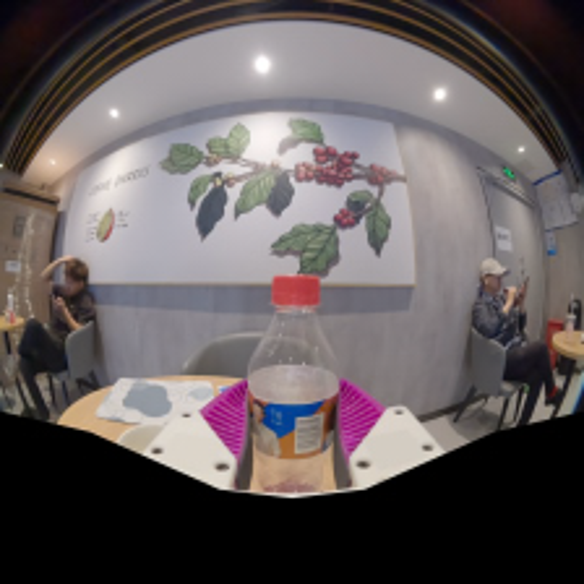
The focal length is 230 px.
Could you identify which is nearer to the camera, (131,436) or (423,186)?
(131,436)

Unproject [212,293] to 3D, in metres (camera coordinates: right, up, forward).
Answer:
(-0.477, -0.014, 1.310)

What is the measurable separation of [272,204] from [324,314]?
0.704 m

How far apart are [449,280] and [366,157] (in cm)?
100.2

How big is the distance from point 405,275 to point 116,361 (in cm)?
220.5

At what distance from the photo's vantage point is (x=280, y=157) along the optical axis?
1.253 meters

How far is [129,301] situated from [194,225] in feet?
2.426

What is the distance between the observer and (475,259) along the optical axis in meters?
1.298

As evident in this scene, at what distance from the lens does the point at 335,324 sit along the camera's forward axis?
130.5 cm

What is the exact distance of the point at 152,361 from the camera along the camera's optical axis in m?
1.332

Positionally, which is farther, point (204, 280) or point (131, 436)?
point (204, 280)

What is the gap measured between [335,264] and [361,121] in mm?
1116

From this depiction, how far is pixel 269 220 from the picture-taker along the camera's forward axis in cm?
126.1

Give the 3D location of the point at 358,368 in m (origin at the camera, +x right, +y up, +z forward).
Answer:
(0.409, -0.482, 1.314)

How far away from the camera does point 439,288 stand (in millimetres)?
1301

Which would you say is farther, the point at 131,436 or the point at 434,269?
the point at 434,269

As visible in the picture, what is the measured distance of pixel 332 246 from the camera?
1266 millimetres

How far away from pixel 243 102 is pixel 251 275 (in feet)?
4.461

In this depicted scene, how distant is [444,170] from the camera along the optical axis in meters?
1.287

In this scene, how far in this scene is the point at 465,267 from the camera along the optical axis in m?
1.299

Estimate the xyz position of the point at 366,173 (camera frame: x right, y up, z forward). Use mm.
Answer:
(469, 745, 1256)
